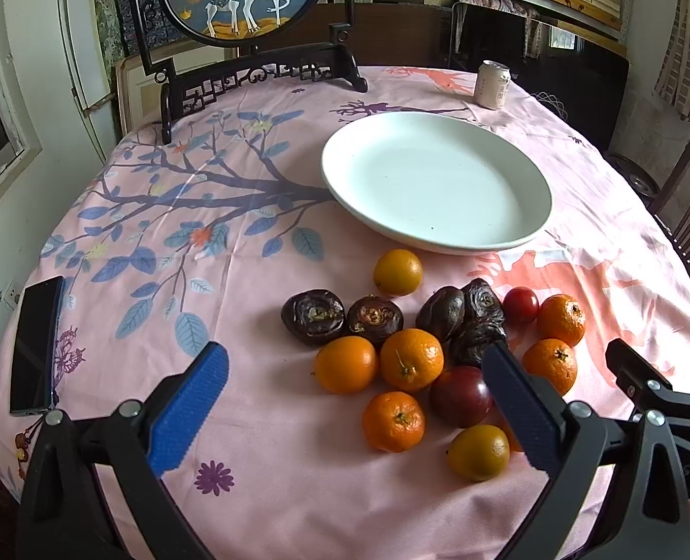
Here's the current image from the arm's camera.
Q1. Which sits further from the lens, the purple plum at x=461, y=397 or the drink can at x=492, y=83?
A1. the drink can

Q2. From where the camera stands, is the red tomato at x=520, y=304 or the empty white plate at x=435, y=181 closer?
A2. the red tomato

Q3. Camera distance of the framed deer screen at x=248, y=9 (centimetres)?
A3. 36.6 cm

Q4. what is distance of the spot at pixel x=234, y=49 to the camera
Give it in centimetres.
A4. 93.5 cm

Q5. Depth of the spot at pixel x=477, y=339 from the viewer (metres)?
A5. 0.193 m

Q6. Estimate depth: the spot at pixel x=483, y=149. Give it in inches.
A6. 14.0 in

